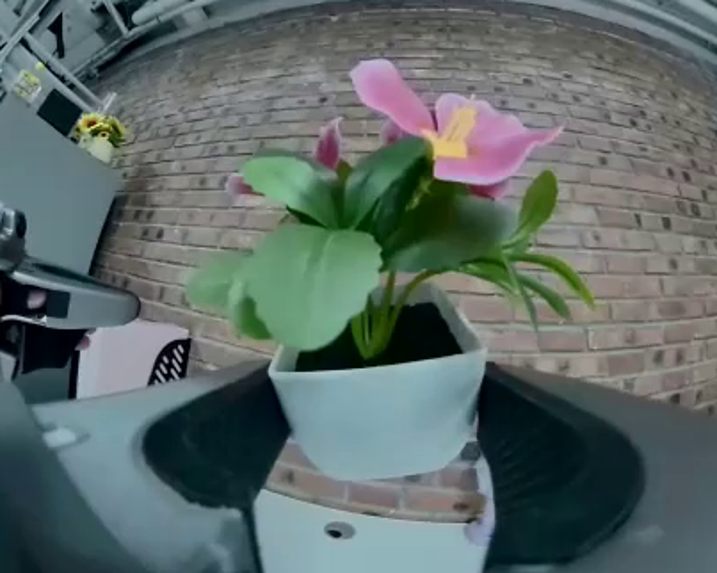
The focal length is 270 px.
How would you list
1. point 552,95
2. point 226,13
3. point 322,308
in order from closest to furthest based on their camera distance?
point 322,308
point 552,95
point 226,13

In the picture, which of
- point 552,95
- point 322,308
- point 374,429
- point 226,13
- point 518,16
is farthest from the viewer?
point 226,13

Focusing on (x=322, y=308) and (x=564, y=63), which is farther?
(x=564, y=63)

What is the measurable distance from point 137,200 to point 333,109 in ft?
2.504

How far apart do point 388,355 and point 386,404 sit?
0.69 inches

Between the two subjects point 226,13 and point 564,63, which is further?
point 226,13

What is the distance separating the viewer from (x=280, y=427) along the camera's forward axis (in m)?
0.085

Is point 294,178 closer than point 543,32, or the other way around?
point 294,178

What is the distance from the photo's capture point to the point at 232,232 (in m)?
0.684

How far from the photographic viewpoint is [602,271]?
494mm

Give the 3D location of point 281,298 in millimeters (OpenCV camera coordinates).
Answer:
(-16, 3, 58)

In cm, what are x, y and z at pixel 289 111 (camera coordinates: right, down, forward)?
(-23.2, -54.2, 72.4)

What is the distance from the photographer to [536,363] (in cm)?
50.3

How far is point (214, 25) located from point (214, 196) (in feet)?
4.054

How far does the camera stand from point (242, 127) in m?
0.747

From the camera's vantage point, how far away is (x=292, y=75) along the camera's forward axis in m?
0.756

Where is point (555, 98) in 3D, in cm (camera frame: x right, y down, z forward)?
(61.2, -55.6, 56.9)

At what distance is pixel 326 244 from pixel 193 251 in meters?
0.790

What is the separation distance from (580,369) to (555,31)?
1.251 meters

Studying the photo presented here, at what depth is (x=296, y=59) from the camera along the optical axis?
0.770 meters

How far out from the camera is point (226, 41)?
2.933ft

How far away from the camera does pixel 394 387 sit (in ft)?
0.234

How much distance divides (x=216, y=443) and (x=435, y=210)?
8.1 centimetres
